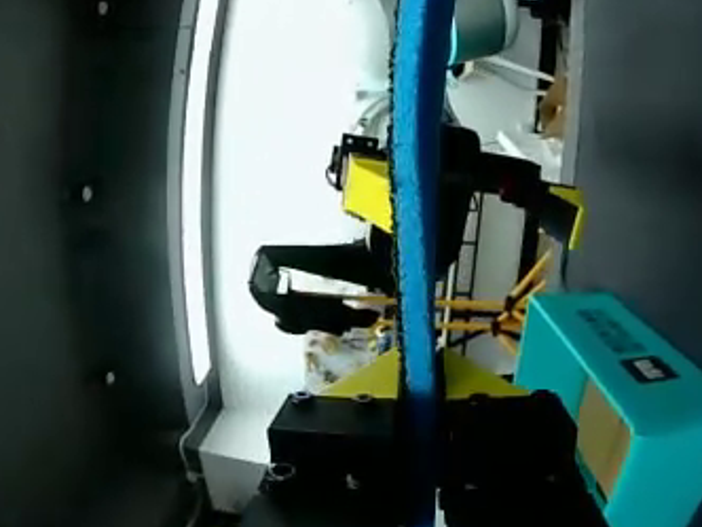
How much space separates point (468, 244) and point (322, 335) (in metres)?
1.33

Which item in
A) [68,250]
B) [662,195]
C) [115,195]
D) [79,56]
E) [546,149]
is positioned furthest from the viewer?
[115,195]

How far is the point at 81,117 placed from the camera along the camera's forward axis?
2.68 metres

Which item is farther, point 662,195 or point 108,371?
point 108,371

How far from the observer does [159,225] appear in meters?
3.09

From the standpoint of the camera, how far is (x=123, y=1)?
2.63m

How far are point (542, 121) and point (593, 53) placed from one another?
2.17m

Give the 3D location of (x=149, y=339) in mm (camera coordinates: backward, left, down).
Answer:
(-3354, 1644, 668)

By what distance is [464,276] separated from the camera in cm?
322.6

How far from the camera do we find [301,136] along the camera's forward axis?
305.6 cm

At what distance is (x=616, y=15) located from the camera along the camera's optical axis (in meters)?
0.57

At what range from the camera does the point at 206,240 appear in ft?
10.87

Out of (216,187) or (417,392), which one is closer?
(417,392)

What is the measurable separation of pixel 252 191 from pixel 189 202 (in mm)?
497

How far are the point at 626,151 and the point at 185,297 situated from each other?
3031 millimetres

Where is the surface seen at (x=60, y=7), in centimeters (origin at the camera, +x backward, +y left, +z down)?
(-212.5, 201.4, -150.4)

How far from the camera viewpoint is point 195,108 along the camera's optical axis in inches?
112.21

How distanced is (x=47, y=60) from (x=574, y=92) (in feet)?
9.73

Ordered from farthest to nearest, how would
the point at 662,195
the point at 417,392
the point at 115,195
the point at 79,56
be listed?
the point at 115,195 > the point at 79,56 > the point at 662,195 > the point at 417,392

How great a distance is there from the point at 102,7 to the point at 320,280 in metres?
2.56

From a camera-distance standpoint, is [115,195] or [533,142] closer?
[533,142]

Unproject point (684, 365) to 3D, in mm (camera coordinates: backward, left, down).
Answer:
(-398, -366, 136)

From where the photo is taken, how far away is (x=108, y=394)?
3.27m
